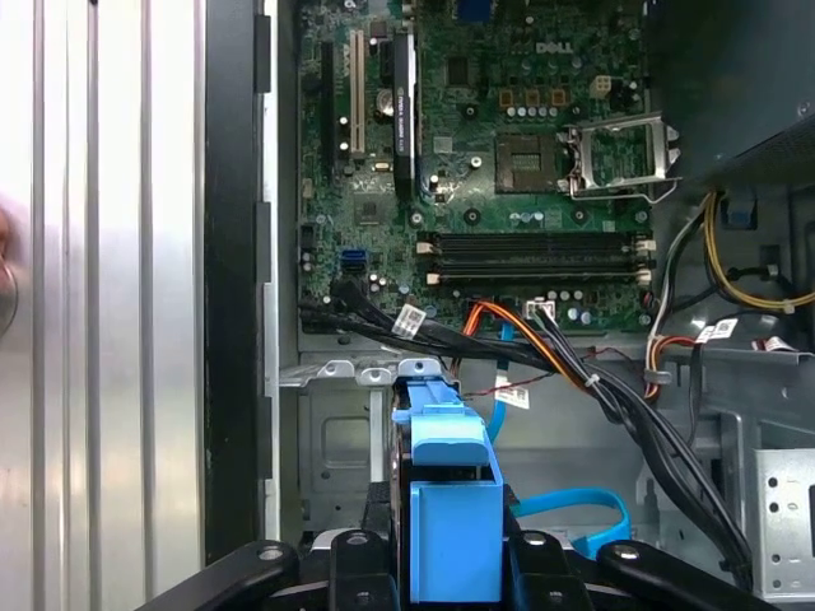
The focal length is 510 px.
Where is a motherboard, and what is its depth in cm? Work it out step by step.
Position in the image: (510, 153)
Edge pixels: (301, 167), (669, 167)
Apparent span = 669 - 301 = 368 px
Real span ≈ 24.5 cm
Distance = focal length · real span / apparent span = 510 · 24.5 / 368 = 34.0 cm
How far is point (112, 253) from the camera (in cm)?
36.8
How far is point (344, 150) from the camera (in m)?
0.34
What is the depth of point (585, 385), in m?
0.29
